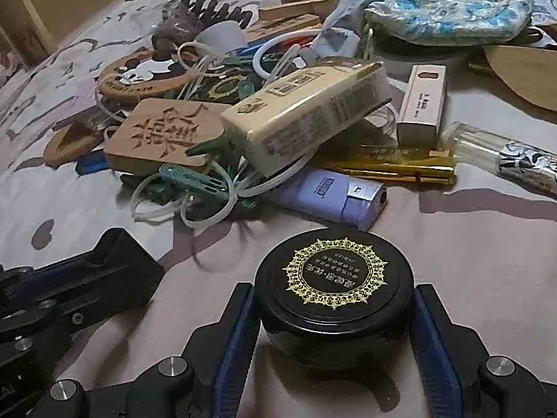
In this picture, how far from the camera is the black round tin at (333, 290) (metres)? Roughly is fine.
0.11 m or so.

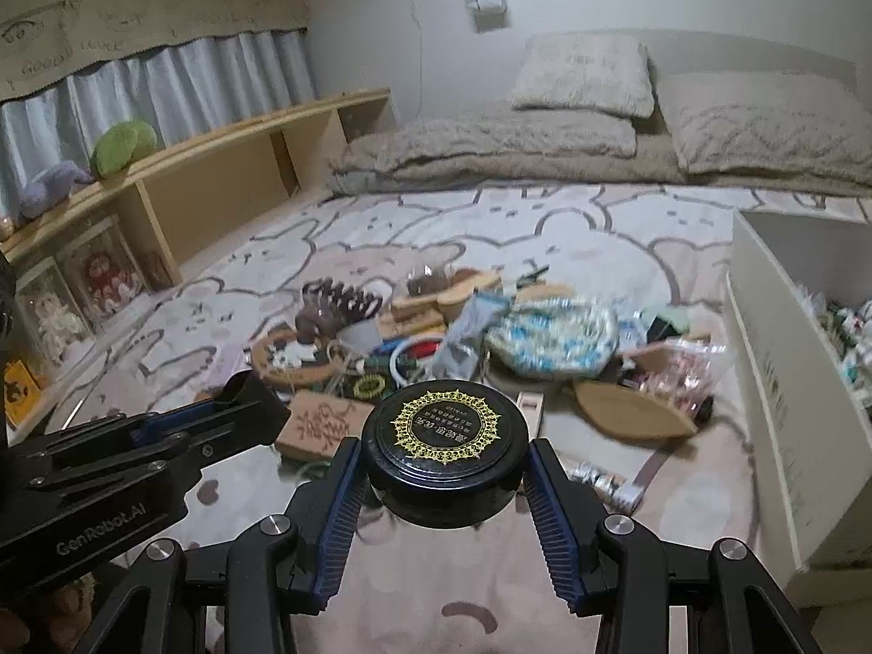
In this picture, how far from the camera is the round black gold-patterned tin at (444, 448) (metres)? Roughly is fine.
0.11 m or so.

